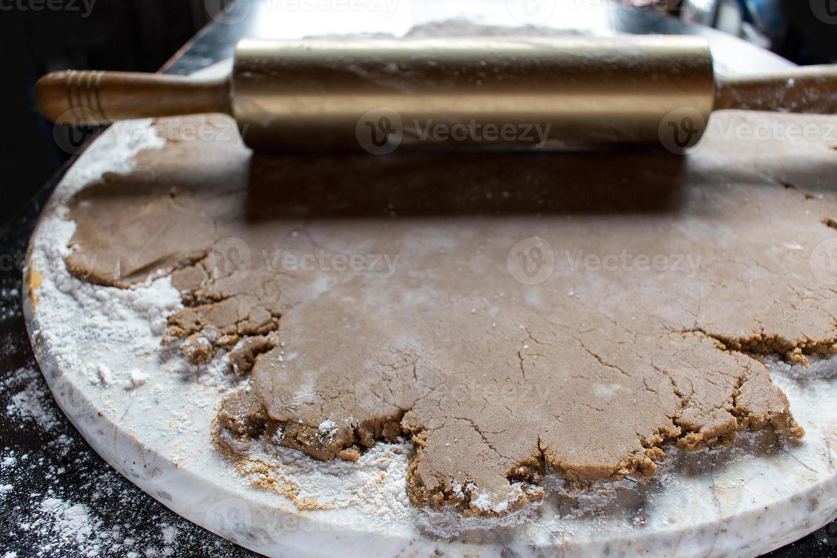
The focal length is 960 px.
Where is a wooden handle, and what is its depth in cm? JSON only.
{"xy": [126, 95], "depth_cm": 51.5}
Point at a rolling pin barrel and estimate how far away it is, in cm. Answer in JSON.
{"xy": [466, 89], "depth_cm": 50.1}
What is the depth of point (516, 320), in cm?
42.6
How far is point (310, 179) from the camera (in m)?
0.515
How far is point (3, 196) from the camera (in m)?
0.692
